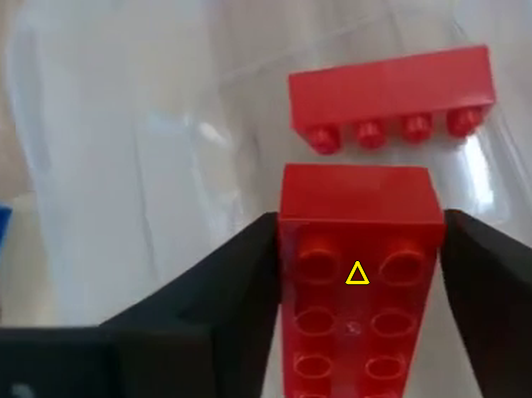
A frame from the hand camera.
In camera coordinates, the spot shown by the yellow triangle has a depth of 10 centimeters.
